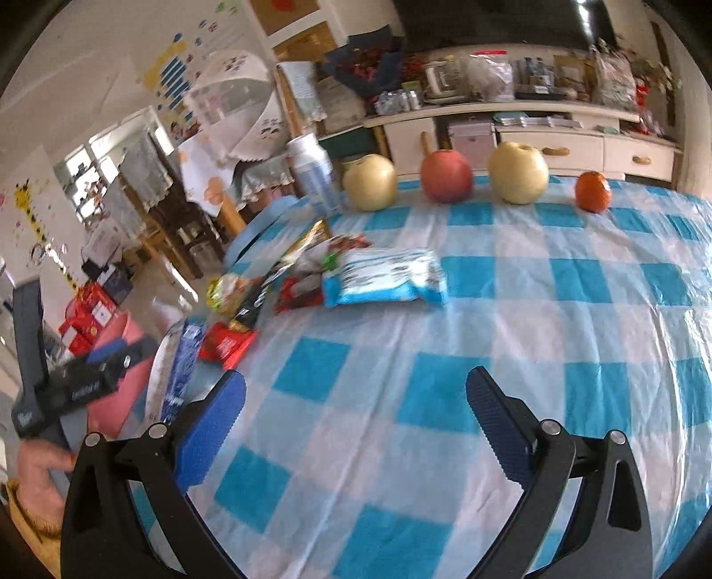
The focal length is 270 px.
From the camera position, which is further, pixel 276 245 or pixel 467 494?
pixel 276 245

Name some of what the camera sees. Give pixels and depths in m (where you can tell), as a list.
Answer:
- blue-white packet (383,281): 0.204 m
- apple (447,174): 0.306 m
- orange (592,189)

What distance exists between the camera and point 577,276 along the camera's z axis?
0.613 ft

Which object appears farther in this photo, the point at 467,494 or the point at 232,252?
the point at 232,252

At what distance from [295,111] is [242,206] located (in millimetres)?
637

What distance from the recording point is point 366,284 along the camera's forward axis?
0.20 m

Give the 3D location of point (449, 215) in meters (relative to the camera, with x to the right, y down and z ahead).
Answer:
(0.112, -0.098, 0.315)

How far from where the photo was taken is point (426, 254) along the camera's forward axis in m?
0.22

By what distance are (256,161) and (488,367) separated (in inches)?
59.61

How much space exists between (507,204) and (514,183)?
0.04 meters

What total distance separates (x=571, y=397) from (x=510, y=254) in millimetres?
151

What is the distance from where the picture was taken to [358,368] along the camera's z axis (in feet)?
0.68

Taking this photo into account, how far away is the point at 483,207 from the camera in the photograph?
30.7cm

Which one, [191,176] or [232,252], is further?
[191,176]

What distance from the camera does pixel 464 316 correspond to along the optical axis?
0.679ft

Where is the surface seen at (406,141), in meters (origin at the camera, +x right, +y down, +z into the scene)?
(0.234, -0.748, 1.178)

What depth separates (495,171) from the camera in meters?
0.28

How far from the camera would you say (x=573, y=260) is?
201 millimetres
